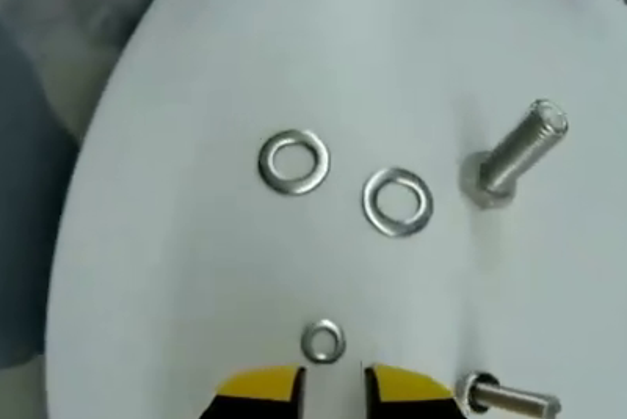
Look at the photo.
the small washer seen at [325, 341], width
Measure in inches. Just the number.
0.7
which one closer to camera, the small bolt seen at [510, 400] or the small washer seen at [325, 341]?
small bolt
